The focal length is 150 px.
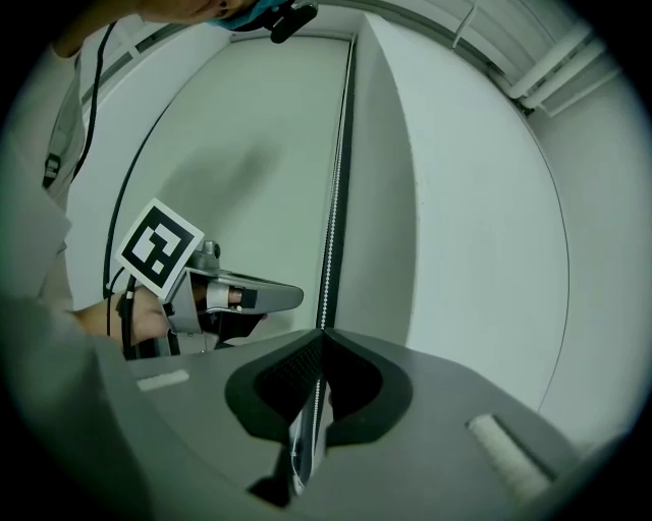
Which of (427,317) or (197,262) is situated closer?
(427,317)

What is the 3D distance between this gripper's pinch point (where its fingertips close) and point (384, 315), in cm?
5.5

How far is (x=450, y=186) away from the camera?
82mm

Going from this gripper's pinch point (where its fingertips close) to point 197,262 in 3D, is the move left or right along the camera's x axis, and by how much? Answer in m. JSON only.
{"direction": "left", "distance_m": 0.113}

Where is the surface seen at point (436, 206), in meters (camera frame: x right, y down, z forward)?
(0.067, -0.031, 0.080)

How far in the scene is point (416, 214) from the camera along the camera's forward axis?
3.17 inches

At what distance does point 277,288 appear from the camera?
16.0 cm

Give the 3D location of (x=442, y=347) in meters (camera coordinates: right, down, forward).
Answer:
(0.086, 0.068, 0.090)

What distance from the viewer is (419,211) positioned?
80 mm

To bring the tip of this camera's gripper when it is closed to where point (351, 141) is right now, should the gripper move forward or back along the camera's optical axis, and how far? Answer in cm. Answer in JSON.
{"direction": "forward", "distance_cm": 23.0}

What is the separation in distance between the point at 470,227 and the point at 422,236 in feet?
0.138

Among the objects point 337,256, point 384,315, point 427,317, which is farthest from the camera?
point 337,256

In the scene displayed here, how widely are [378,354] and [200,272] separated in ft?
0.479

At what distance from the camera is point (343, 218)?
0.310m

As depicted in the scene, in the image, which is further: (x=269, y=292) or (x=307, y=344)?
(x=269, y=292)

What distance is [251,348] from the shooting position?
2.85 inches

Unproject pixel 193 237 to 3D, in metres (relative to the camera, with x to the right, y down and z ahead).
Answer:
(-0.118, -0.017, 0.110)

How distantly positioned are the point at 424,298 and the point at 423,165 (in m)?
0.085

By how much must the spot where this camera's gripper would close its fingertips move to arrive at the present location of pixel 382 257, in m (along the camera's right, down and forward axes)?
(0.056, -0.053, 0.026)

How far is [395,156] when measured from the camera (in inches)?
4.81

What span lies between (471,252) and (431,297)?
0.212 ft

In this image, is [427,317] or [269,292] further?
[269,292]

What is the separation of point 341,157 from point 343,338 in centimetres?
37.5

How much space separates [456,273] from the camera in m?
0.091

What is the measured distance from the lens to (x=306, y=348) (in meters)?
0.082

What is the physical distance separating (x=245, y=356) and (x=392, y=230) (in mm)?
133

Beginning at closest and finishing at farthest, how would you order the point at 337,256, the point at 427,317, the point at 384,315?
the point at 427,317 → the point at 384,315 → the point at 337,256
